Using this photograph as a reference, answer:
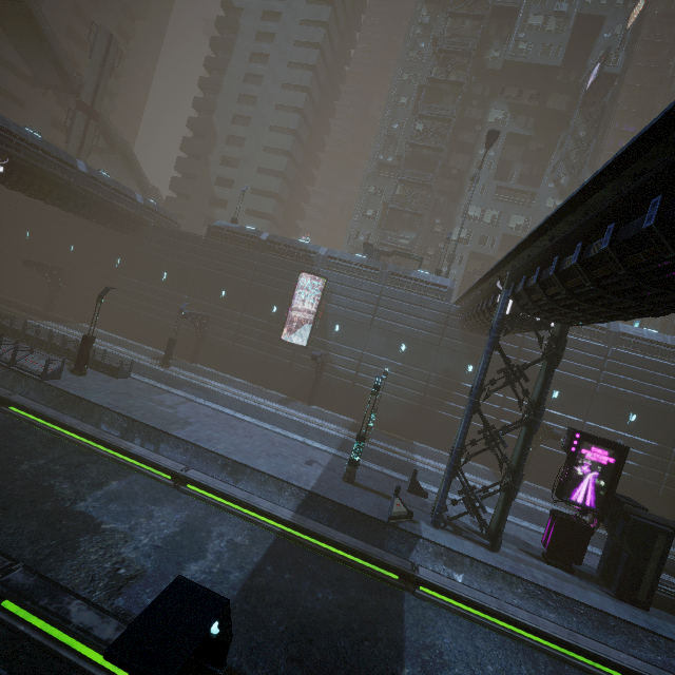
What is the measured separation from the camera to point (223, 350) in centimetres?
3228

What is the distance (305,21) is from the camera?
4694cm

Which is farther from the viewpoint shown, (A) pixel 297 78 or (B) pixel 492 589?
(A) pixel 297 78

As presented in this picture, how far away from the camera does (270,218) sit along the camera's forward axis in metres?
49.5

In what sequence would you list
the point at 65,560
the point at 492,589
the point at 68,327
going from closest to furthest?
the point at 65,560, the point at 492,589, the point at 68,327

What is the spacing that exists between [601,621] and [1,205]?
59435 mm

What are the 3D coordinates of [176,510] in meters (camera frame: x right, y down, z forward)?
(-6.12, 6.60, 12.84)

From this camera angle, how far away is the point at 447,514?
55.5 ft

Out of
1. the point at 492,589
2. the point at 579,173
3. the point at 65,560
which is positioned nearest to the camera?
the point at 65,560

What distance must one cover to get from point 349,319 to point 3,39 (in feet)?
173

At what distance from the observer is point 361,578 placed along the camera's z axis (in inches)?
481

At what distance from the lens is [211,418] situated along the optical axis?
20.1m

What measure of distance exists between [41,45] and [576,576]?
5771cm

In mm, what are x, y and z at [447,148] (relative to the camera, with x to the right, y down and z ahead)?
(13369, -22963, 40938)

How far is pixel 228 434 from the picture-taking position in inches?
731

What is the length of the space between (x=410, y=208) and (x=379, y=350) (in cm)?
2167

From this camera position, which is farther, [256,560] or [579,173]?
[579,173]

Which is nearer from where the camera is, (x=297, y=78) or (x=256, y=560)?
(x=256, y=560)

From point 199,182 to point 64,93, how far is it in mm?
16136

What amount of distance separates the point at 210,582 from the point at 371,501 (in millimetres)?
7872

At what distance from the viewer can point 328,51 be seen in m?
48.5

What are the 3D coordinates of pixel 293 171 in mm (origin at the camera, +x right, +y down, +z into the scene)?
(-6387, -24240, 49250)

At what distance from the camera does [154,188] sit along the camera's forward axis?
49.4m
